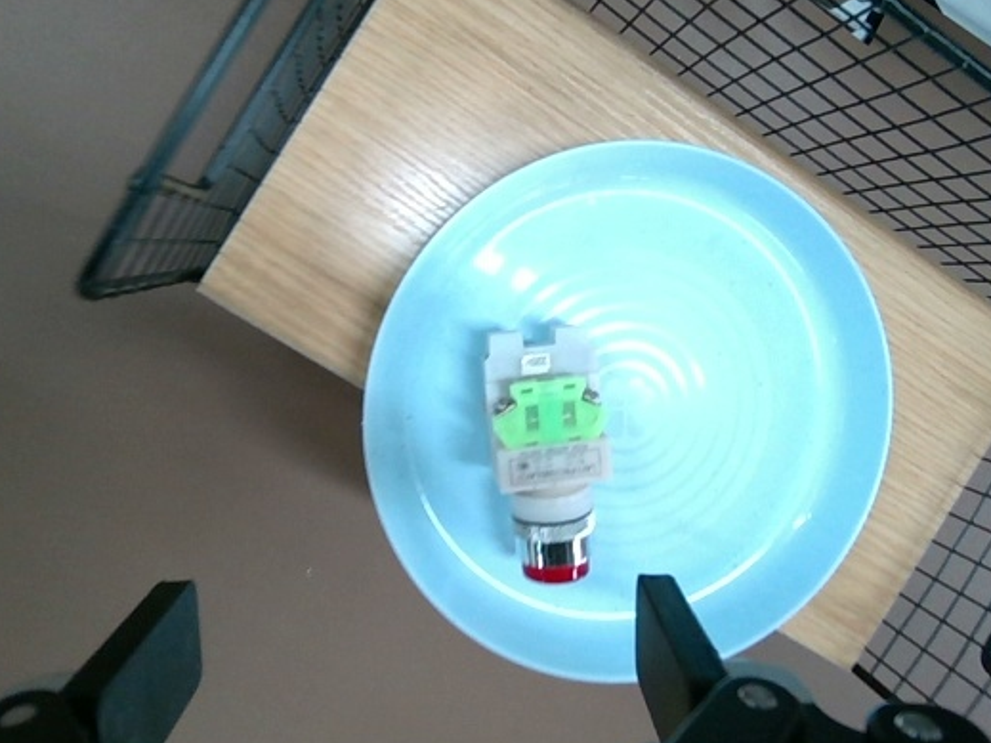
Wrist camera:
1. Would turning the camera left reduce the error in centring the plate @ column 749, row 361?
no
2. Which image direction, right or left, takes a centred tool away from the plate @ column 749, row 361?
left
